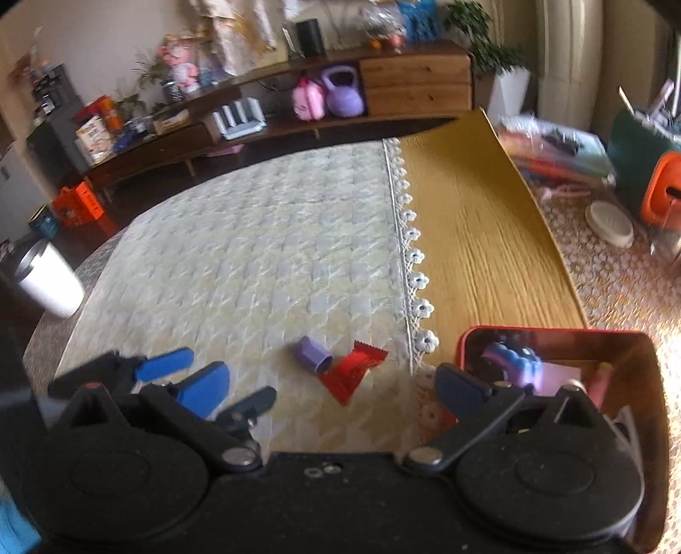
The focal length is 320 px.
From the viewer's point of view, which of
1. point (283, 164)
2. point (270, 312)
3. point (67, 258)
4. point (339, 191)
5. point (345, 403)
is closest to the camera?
point (345, 403)

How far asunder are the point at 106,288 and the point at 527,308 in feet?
1.943

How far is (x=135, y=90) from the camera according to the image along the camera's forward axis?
1484 millimetres

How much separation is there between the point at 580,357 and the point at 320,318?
248mm

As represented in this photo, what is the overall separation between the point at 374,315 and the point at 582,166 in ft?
1.251

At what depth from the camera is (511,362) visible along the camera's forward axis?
184 millimetres

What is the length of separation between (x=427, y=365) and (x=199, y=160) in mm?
2010

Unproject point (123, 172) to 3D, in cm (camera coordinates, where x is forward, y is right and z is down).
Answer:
(165.8, -139.4, -77.8)

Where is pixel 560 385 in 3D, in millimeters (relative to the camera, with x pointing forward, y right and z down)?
(198, 181, 76)

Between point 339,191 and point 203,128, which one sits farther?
point 203,128

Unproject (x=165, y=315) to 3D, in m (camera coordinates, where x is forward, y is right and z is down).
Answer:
(0.362, -0.214, 0.031)

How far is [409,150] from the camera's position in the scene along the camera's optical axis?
47.7 centimetres

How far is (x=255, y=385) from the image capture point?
281 mm

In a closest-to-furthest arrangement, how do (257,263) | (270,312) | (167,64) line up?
(270,312)
(257,263)
(167,64)

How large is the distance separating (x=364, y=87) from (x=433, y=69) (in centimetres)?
32.5

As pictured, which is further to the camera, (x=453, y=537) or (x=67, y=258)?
(x=67, y=258)

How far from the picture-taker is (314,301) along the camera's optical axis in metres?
0.329

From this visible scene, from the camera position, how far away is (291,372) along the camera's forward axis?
28.2cm

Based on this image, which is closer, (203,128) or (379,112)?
(379,112)

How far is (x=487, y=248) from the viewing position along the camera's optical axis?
12.78 inches

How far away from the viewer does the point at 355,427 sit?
0.784ft

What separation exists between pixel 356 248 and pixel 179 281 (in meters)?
0.241

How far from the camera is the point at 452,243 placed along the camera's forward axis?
339 millimetres
